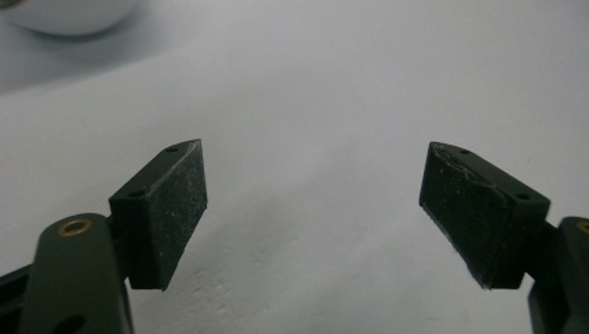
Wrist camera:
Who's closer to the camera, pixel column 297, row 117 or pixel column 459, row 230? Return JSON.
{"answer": "pixel column 459, row 230"}
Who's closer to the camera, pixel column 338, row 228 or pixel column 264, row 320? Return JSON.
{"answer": "pixel column 264, row 320"}
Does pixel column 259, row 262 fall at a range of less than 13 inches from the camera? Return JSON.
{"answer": true}
